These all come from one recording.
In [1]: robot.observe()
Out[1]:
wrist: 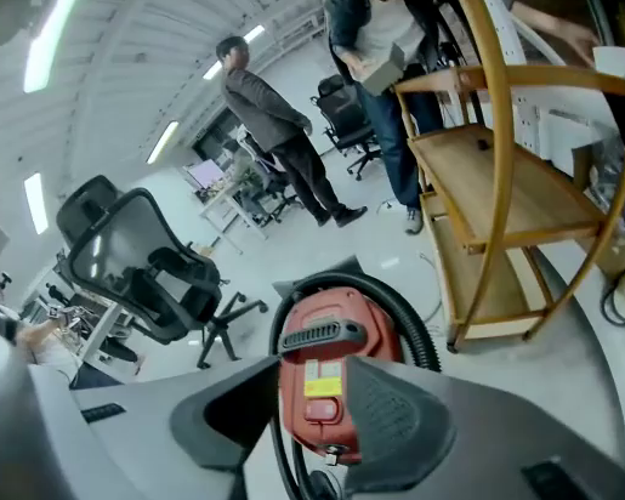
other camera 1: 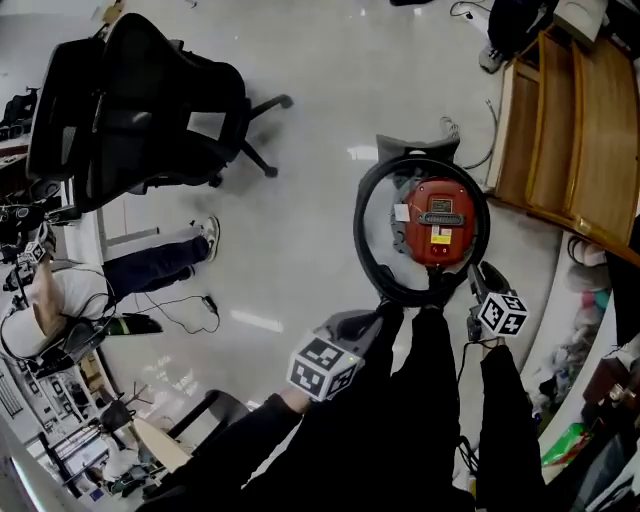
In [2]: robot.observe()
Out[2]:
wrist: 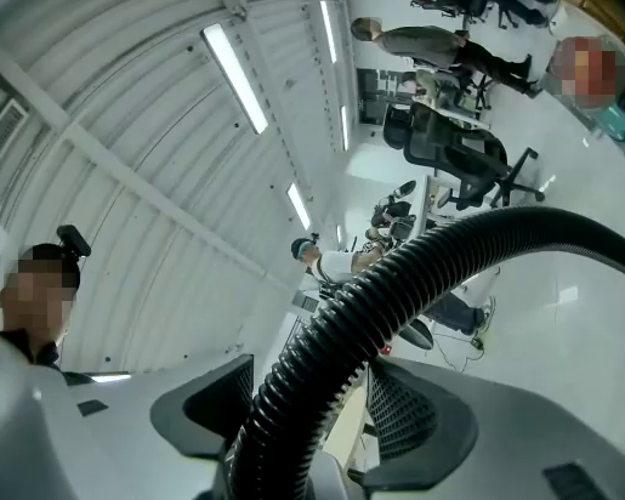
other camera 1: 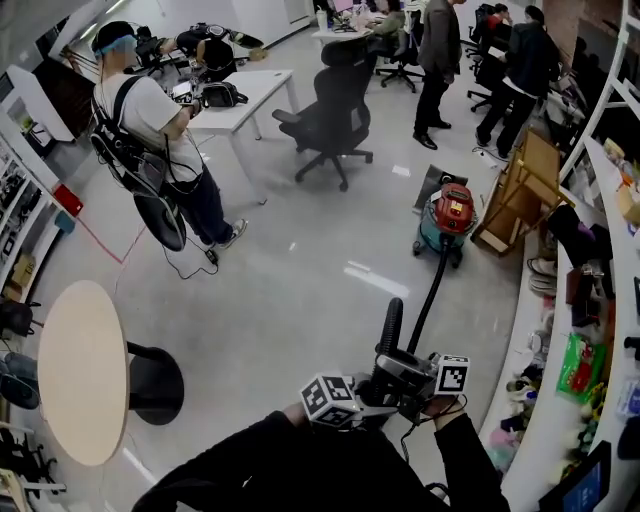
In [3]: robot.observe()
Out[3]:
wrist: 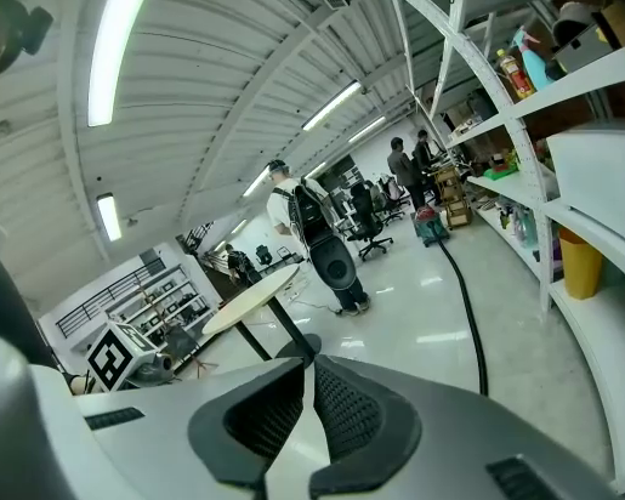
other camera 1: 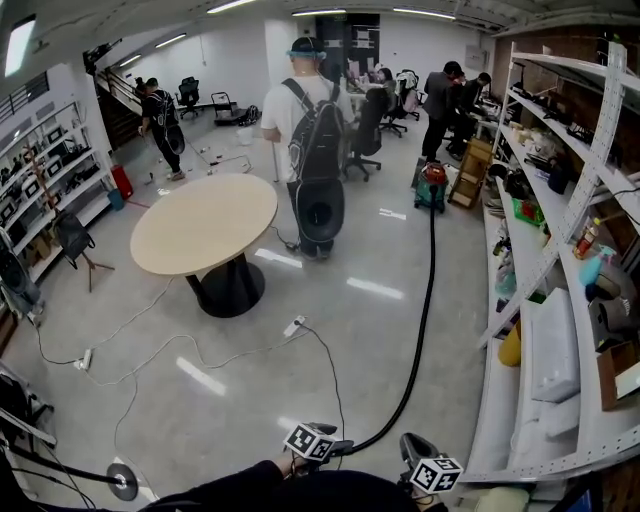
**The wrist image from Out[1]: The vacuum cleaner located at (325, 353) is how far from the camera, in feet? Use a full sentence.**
The camera is separated from the vacuum cleaner located at (325, 353) by 0.9 feet.

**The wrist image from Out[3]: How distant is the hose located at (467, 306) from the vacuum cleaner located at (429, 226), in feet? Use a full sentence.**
The actual distance between the vacuum cleaner located at (429, 226) and the hose located at (467, 306) is close to 4.6 feet.

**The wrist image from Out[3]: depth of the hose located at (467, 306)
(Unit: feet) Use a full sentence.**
The distance from the camera to the hose located at (467, 306) comes out to 3.4 feet.

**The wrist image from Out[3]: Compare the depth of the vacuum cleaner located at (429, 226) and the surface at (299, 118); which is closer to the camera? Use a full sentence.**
Of the vacuum cleaner located at (429, 226) and the surface at (299, 118), the camera is closer to the vacuum cleaner located at (429, 226).

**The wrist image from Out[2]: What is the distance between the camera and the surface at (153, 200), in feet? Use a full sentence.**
Judging by eye, the surface at (153, 200) is 4.2 feet from the camera.

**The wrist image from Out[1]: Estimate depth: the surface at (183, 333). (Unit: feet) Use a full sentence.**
Along the camera's viewing axis, the surface at (183, 333) is 2.5 feet out.

